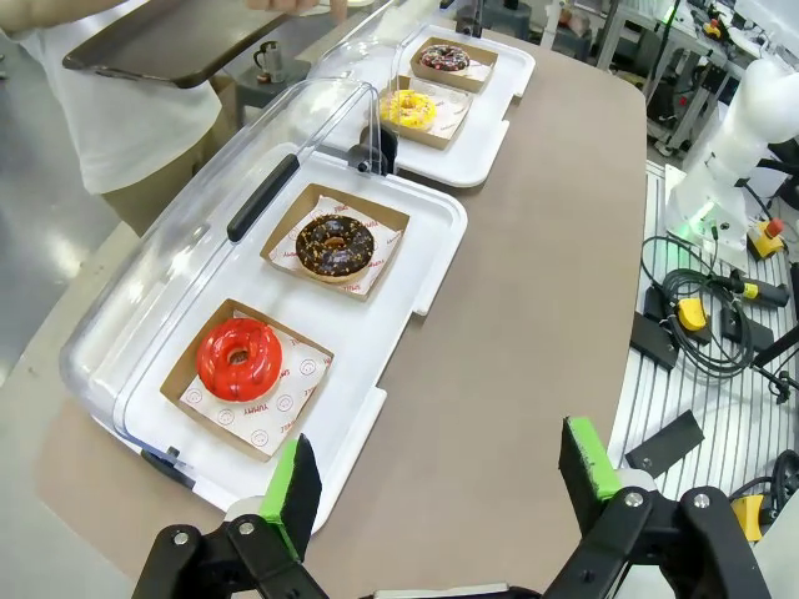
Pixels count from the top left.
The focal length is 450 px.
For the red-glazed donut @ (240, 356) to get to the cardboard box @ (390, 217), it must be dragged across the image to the right.
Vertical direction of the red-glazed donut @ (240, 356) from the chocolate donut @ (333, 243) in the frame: down
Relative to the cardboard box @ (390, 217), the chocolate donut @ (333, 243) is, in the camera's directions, 66 mm left, 38 mm down and 37 mm back.
